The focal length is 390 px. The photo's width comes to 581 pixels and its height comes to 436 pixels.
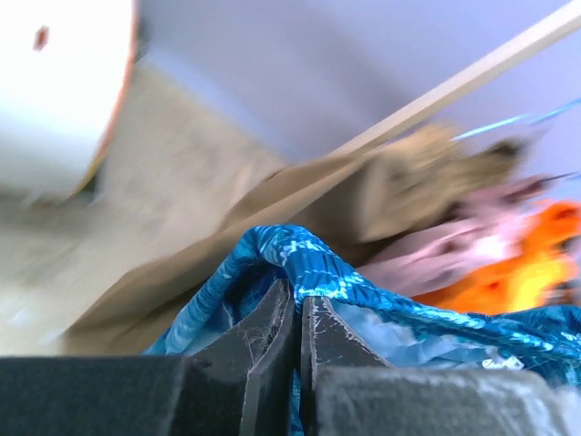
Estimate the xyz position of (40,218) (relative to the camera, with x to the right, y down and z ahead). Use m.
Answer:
(-0.293, 0.001, 0.483)

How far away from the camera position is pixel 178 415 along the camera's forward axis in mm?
33

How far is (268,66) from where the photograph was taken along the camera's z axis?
68.6 centimetres

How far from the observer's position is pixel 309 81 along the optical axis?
0.695 m

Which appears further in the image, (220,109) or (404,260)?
(220,109)

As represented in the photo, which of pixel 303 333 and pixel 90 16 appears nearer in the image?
pixel 303 333

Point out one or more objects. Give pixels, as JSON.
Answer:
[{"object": "fabric", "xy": [477, 329]}]

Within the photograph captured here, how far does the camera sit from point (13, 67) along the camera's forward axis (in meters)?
0.297

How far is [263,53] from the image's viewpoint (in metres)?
0.668

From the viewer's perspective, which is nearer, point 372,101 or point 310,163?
point 310,163

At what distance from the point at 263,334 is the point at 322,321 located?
0.051 feet

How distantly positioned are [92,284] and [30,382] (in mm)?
513

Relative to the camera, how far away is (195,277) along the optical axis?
0.399 metres

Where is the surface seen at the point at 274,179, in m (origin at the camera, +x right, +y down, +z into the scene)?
(-0.014, -0.036, 0.369)

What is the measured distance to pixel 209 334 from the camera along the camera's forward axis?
0.592ft

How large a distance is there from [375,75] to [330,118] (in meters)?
0.123

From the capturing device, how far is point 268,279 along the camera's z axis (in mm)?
162

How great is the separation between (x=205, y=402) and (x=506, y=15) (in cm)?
68.9
